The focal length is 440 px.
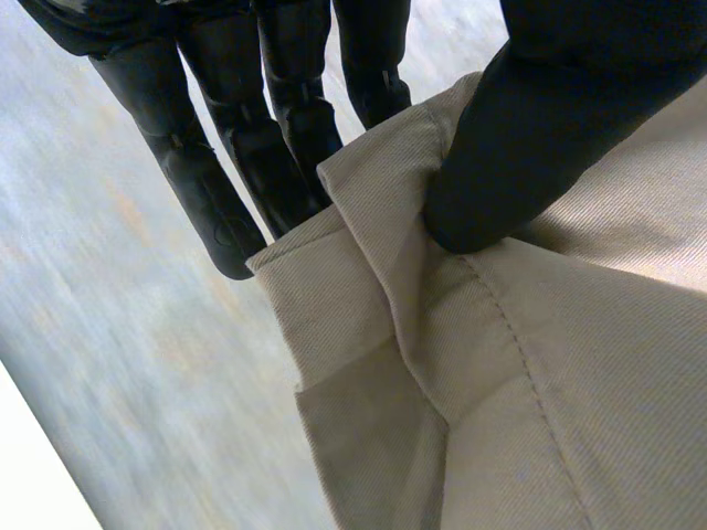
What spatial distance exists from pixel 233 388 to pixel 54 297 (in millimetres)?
259

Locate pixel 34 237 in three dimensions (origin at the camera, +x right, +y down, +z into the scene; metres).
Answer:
(-0.417, -0.040, 0.560)

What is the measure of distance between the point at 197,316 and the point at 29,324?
0.698 ft

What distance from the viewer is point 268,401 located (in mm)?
540

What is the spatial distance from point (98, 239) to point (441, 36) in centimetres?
54.8

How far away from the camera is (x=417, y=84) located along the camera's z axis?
60.8 cm

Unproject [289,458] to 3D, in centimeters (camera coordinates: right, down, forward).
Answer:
(-7.9, 23.4, 53.1)

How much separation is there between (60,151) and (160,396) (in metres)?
0.355

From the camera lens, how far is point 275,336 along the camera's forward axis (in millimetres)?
551

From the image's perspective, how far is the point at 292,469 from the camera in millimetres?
529

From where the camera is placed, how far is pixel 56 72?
593mm

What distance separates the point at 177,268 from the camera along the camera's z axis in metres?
0.560

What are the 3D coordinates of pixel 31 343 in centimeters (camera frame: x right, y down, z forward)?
(-40.8, 9.5, 54.3)

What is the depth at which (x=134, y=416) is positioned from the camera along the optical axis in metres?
0.532

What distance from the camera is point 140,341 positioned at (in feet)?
1.791

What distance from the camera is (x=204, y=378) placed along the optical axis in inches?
21.31

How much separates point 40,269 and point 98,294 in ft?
0.275

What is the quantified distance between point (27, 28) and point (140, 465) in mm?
613
